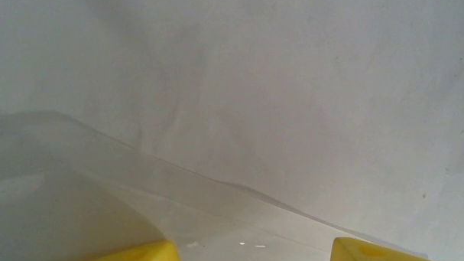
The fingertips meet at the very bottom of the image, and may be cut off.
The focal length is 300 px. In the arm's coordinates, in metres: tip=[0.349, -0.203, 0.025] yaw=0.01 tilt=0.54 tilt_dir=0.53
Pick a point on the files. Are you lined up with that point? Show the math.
Files: at (222, 222)
Where the gripper would land: (243, 246)
Gap right in the picture ≈ -0.007 m
Gap up in the picture ≈ 0.010 m
Picture right, in the arm's axes = (cos(yaw), sin(yaw)) = (cos(0.01), sin(0.01)) = (1.000, 0.010)
Picture up, in the arm's axes = (-sin(yaw), cos(yaw)) = (-0.010, 1.000)
Move = gap right × picture right + gap up × picture up = -0.007 × (1.000, 0.010) + 0.010 × (-0.010, 1.000) = (-0.007, 0.010) m
Goal = tip + move = (0.349, -0.203) + (-0.007, 0.010) = (0.342, -0.193) m
Distance to move = √((-0.007)² + 0.010²) = 0.012 m
Lined up (within 0.02 m)? 0.012 < 0.02, so yes
